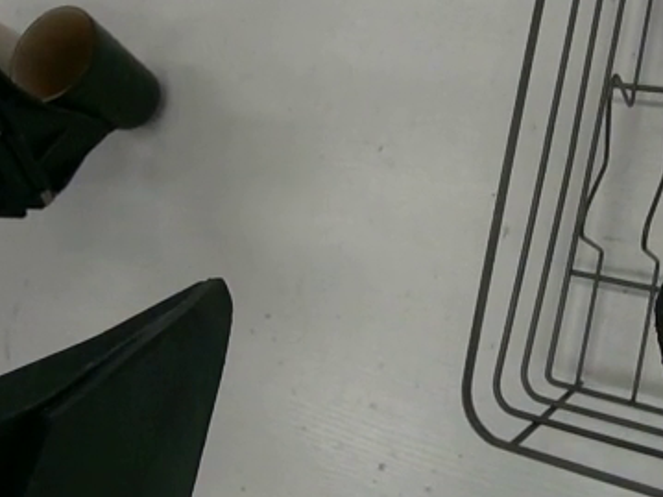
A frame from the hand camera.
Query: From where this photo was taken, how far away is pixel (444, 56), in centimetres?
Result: 46.1
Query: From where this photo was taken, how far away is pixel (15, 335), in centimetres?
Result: 60.6
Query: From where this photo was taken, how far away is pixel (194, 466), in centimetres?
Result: 13.8
